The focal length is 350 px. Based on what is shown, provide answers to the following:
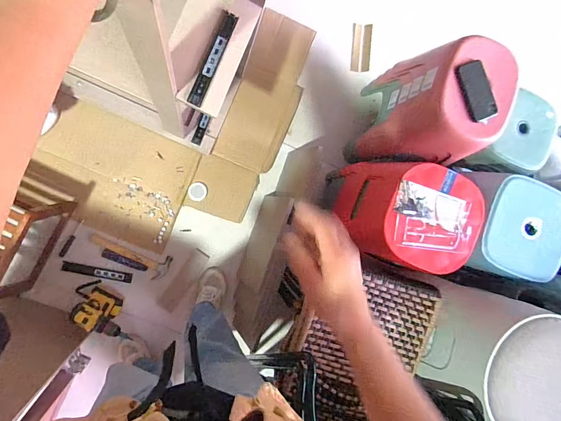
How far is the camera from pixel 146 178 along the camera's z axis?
49.25 inches

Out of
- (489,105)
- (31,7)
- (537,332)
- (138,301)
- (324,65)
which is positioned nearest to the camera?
(31,7)

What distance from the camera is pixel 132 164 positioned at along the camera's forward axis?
1.242 metres

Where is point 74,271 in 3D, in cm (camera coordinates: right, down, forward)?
(-72.0, 21.2, 118.1)

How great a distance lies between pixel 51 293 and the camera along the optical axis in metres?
1.158

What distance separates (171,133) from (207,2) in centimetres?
54.2

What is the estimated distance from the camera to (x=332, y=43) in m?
1.504

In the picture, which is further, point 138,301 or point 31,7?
point 138,301

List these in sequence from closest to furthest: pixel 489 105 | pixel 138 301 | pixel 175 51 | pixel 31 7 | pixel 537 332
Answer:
pixel 31 7
pixel 175 51
pixel 537 332
pixel 489 105
pixel 138 301

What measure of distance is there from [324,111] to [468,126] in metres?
0.752

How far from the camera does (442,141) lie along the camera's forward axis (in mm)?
1040

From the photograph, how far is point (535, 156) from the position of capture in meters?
1.199

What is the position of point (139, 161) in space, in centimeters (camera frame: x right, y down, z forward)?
(-51.4, -17.9, 124.6)

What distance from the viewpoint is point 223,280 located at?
1299 millimetres

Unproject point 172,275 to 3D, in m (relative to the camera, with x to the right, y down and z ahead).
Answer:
(-0.396, 0.240, 1.264)

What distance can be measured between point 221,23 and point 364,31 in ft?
2.705

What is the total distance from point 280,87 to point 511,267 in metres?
0.976

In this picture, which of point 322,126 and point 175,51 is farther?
point 322,126

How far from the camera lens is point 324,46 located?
1524 millimetres

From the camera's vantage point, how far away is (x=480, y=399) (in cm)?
84.2

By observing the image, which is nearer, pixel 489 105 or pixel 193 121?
pixel 489 105

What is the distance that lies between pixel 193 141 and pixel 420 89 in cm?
75.5

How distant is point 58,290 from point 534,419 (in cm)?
139.0
